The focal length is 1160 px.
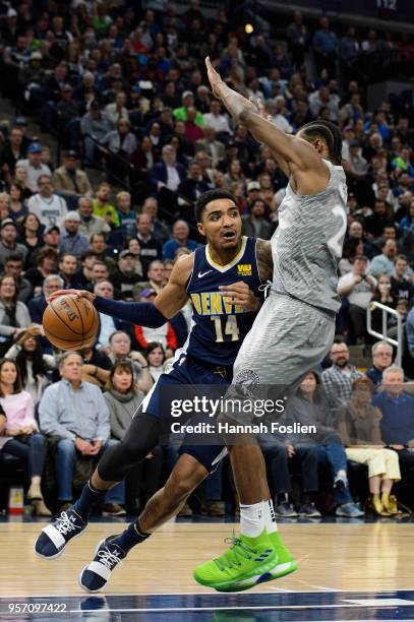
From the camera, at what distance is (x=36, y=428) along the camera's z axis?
10117 millimetres

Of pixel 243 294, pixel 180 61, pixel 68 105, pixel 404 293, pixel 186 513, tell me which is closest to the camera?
pixel 243 294

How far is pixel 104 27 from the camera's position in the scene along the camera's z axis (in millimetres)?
19719

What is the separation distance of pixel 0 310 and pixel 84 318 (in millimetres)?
5705

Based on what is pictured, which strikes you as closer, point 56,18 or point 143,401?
point 143,401

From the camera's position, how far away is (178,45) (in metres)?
20.9

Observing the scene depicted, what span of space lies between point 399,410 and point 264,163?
7.25m

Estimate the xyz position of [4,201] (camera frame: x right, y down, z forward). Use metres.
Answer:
(-2.25, -1.22, 12.94)

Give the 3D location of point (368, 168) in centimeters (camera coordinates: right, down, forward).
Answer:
(275, -243, 1977)

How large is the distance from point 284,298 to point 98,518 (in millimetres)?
5200

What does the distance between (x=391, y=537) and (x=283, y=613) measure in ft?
14.2

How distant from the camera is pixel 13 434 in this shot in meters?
10.1

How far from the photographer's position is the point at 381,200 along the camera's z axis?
58.1 ft

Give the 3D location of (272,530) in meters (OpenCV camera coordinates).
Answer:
(0.30, 0.99, 5.28)

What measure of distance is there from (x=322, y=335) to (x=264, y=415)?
0.44 m

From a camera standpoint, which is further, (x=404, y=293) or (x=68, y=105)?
(x=68, y=105)

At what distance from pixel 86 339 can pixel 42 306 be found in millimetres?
5915

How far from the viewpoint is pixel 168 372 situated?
17.9ft

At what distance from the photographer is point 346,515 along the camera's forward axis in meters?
10.8

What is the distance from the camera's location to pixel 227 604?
4.98 metres

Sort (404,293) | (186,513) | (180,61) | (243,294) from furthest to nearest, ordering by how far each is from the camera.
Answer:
(180,61) > (404,293) > (186,513) > (243,294)

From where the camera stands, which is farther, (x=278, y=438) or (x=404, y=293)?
(x=404, y=293)

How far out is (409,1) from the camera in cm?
2870
